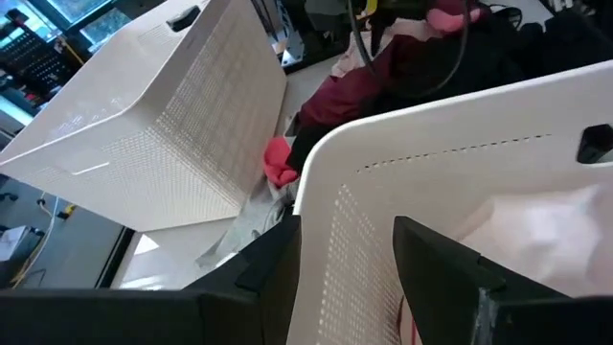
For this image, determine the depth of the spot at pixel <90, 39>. about 3.119 m
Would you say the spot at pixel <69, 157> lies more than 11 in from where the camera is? yes
